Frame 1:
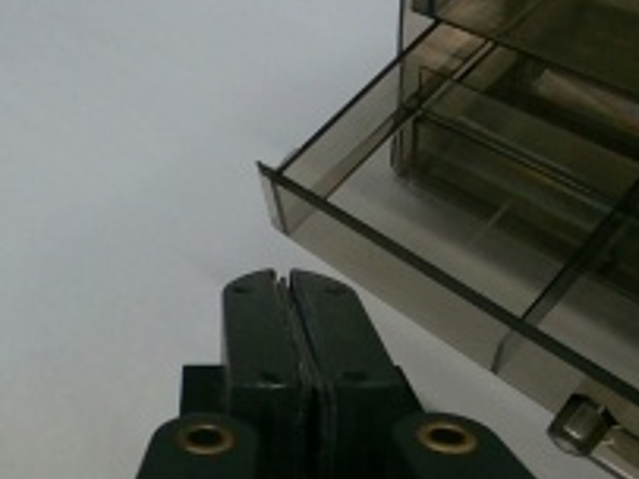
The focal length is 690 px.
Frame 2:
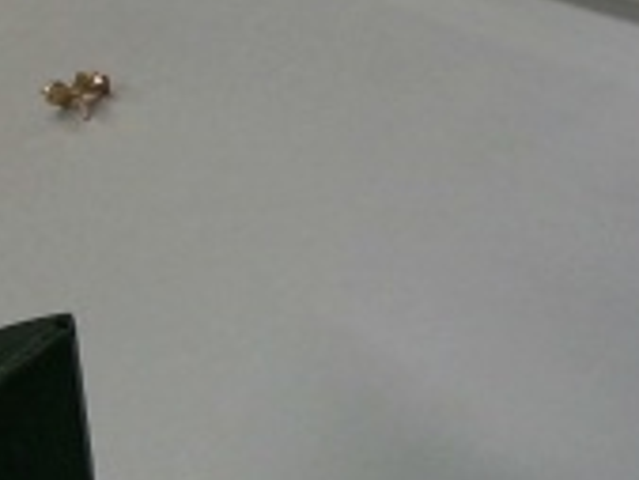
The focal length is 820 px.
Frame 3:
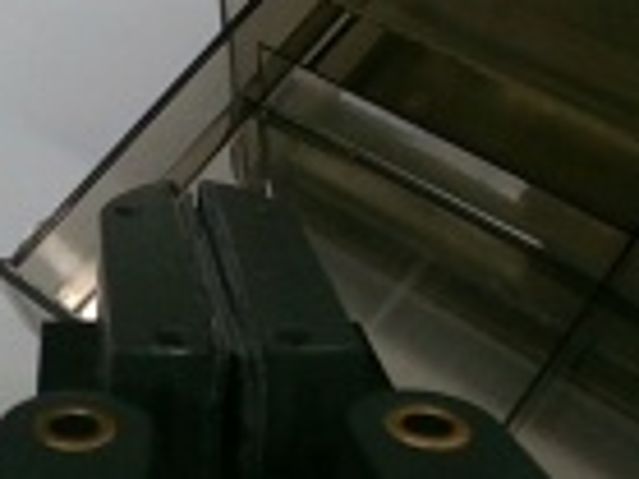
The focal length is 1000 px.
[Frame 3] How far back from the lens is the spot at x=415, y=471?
6.9 centimeters
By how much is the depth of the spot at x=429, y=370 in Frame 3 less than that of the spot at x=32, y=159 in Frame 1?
7.8 centimeters
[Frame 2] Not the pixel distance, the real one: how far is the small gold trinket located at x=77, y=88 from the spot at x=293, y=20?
5.9 centimeters
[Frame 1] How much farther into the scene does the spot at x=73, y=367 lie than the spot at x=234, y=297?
12.4 centimeters
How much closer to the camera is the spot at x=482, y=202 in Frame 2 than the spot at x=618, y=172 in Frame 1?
3.6 centimeters
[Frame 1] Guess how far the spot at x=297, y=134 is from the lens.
29.0 centimeters
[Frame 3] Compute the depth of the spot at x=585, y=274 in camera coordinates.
18.4 centimeters
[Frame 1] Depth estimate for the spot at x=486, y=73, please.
21.5 centimeters
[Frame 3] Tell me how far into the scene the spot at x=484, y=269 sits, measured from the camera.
20.2 centimeters
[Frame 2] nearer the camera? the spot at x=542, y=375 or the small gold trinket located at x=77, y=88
The spot at x=542, y=375
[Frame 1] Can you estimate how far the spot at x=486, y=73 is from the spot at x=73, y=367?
16.2 centimeters
